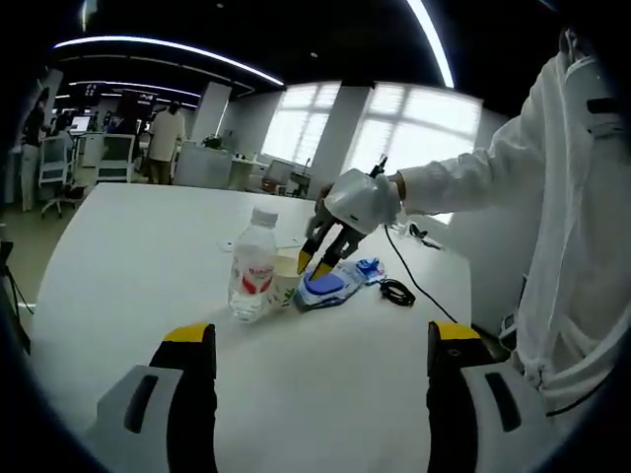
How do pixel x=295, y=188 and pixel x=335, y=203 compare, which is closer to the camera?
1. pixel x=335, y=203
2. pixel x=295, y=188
1

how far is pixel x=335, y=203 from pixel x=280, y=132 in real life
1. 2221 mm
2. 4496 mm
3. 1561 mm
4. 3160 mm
2

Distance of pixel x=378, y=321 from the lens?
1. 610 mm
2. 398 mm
2

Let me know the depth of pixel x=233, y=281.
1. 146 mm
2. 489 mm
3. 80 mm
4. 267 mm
4

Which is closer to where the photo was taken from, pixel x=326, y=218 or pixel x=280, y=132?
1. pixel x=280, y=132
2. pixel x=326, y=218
2

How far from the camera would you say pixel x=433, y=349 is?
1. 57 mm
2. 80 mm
2

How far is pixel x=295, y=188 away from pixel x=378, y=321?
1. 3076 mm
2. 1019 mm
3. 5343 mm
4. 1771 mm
1

